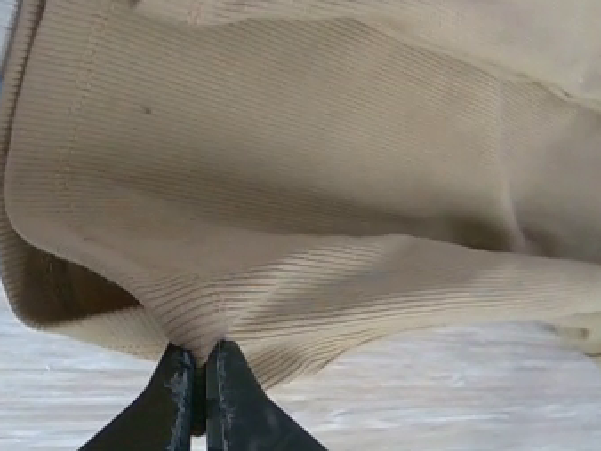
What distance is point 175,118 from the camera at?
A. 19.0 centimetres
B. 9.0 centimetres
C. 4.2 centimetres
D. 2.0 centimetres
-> A
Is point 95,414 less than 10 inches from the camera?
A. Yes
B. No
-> A
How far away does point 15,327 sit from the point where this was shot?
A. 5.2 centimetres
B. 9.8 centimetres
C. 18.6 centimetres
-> C
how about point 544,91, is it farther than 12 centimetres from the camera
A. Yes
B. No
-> A
